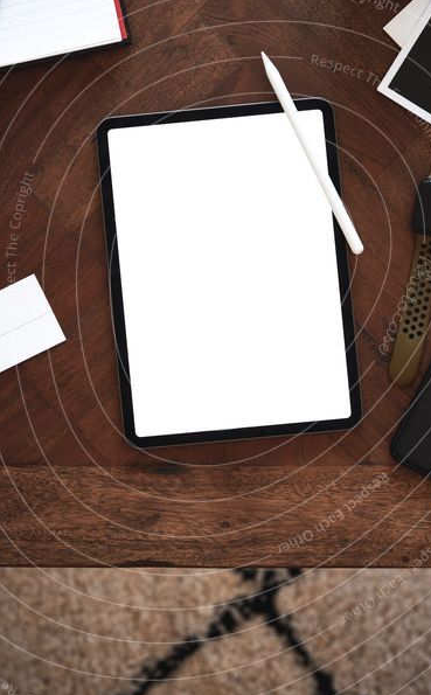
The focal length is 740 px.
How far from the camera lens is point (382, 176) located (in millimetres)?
619

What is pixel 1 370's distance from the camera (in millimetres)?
656

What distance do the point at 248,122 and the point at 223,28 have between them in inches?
3.5

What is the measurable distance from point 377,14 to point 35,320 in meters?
0.40

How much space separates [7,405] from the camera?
0.66 meters

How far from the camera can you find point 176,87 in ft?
2.06

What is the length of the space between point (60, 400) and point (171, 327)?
0.12 metres

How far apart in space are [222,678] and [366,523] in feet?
0.71

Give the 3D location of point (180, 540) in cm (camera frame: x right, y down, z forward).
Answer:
(-3, 17, 65)

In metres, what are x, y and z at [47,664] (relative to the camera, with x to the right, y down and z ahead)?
(-0.16, 0.29, 0.71)

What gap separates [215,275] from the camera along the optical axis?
625 mm

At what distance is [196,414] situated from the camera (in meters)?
0.63

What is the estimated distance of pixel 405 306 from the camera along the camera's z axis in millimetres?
620

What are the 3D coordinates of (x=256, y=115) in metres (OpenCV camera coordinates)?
(0.03, -0.20, 0.61)

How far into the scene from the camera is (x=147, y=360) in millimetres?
631

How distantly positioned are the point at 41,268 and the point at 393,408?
0.33 m

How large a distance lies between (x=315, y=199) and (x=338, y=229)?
3 cm

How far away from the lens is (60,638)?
2.33ft
